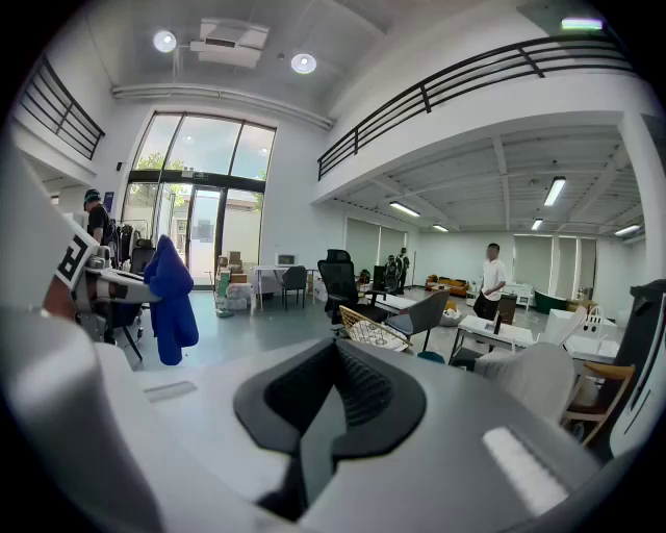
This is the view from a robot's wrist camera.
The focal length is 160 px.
1. Of the spot at pixel 359,212 and the spot at pixel 413,173, which has the smaller depth?
The spot at pixel 413,173, it seems.
2. Distance to the spot at pixel 343,177 exceeds distance to the spot at pixel 286,334 by how much?
0.79 metres more distance.
3. Which of the two, the spot at pixel 326,307 or the spot at pixel 194,252, is further from the camera?
The spot at pixel 194,252 is farther.
